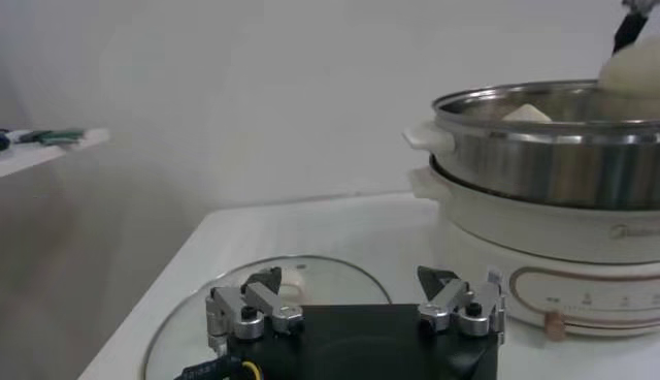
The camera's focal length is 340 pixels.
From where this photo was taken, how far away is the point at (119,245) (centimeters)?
76.5 centimetres
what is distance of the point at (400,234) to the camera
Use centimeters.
56.3 centimetres
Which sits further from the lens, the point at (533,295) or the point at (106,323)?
the point at (106,323)
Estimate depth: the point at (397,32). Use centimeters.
61.3 centimetres
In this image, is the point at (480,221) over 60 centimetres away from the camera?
no
